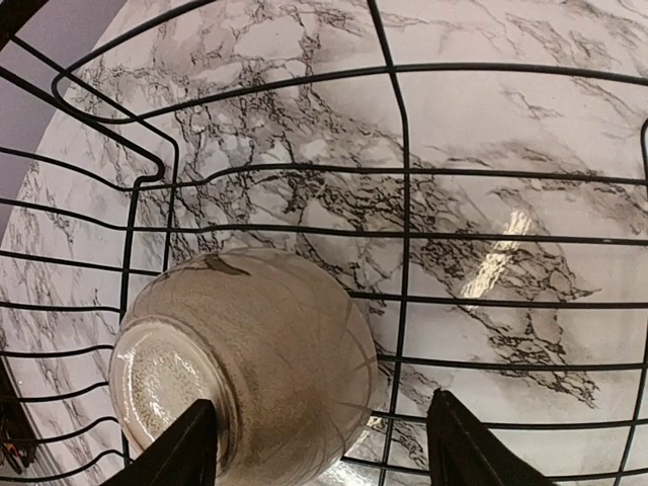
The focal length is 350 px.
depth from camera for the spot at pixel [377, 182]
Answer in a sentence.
Its depth is about 0.174 m.

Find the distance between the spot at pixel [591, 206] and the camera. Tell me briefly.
About 0.133 m.

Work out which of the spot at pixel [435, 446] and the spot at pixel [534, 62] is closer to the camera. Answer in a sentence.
It's the spot at pixel [435, 446].

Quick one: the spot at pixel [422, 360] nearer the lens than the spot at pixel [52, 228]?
Yep.

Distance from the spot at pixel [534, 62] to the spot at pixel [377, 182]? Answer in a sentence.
I'd say 0.116 m.

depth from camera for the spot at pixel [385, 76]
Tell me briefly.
About 0.180 m.

